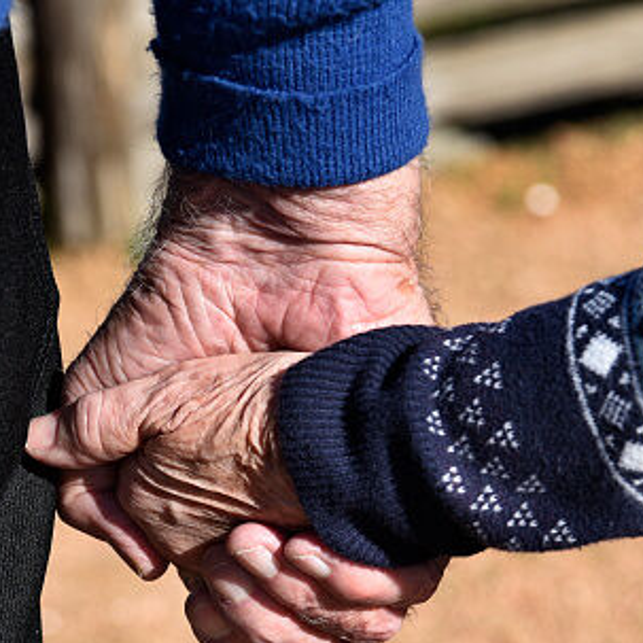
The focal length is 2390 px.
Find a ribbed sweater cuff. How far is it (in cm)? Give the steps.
Location: (363, 453)
Edge pixels: (336, 344), (395, 563)
Span in the image = √((395 − 336)² + (563 − 344)²) = 227 px
Physical span ≈ 8.5 cm
Depth = focal length × physical span ÷ span in the image = 2390 × 8.5 ÷ 227 = 89.5 cm
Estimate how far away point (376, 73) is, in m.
0.96
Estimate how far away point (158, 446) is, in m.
0.97
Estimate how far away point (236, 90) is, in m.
0.95
